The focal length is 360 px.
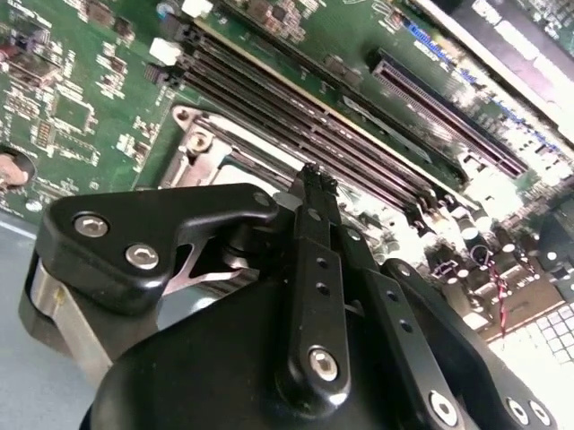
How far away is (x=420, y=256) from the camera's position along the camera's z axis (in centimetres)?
21.7

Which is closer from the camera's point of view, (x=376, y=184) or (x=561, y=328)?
(x=376, y=184)

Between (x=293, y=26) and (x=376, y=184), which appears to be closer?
(x=293, y=26)

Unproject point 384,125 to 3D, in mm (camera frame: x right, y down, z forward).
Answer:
(41, -36, 147)

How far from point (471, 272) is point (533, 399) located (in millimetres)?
152

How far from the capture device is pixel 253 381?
61 mm

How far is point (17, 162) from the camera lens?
18.0 cm

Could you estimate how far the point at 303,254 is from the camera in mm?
91

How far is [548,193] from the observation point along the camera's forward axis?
0.183 m

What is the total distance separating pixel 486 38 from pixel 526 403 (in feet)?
0.264

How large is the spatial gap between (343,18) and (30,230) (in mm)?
211

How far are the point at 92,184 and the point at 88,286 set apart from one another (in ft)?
0.479

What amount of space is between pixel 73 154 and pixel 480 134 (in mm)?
197

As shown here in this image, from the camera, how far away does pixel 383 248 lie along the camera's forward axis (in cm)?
21.3

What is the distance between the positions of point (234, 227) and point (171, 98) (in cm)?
8.8

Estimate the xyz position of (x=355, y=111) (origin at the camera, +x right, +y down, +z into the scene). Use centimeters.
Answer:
(2.7, -4.0, 13.9)

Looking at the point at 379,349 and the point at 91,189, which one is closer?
the point at 379,349

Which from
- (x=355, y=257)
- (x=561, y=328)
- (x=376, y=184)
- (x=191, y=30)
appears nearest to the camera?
(x=355, y=257)

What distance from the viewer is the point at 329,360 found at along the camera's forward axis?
6.4 cm

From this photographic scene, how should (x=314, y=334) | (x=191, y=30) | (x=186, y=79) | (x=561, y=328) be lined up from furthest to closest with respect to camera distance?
(x=561, y=328) > (x=186, y=79) > (x=191, y=30) > (x=314, y=334)

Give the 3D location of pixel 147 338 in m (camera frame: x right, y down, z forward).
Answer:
(-0.024, 0.022, 0.062)

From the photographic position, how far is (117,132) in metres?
0.173

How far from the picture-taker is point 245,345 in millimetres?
67
